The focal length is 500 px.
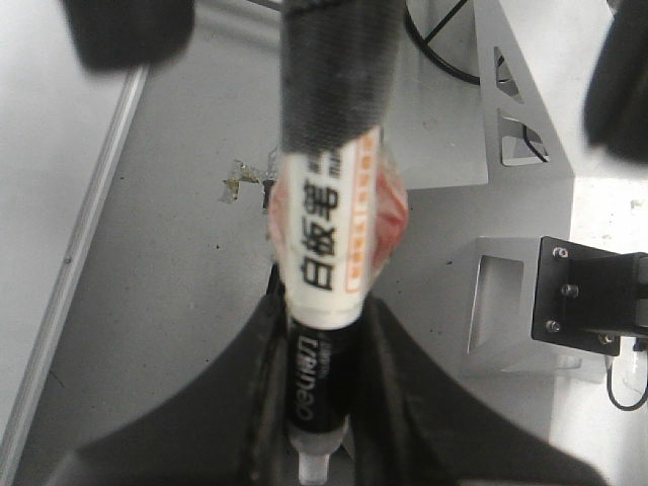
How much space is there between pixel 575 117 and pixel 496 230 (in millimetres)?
145

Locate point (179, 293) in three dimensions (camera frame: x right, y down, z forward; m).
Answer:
(-0.299, 0.149, 1.026)

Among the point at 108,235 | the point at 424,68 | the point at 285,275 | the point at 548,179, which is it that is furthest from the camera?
the point at 424,68

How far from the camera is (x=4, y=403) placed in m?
0.334

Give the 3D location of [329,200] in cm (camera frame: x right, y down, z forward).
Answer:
(0.1, -0.3, 8.8)

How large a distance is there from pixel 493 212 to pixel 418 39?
2.751ft

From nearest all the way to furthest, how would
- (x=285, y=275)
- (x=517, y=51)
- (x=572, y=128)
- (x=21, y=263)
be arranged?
(x=285, y=275) → (x=21, y=263) → (x=517, y=51) → (x=572, y=128)

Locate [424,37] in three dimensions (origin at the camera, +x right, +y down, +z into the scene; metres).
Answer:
(0.255, -0.466, 1.274)

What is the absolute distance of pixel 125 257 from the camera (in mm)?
1015

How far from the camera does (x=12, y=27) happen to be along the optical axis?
0.290 metres

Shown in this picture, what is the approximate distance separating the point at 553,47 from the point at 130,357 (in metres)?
0.906

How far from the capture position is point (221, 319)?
1035mm

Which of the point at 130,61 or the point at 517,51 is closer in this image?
the point at 130,61

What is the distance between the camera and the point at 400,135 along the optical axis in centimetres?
120.9

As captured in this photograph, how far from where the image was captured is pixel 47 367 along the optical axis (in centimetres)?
35.2

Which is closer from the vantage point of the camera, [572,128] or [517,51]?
[517,51]

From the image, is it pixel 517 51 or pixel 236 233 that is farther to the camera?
pixel 236 233

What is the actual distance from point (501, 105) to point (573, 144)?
73mm

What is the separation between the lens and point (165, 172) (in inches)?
41.77

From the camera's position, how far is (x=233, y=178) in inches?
43.02

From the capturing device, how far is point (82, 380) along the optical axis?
0.959m

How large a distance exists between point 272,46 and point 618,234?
2.966ft

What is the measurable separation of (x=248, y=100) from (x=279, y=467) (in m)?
1.099
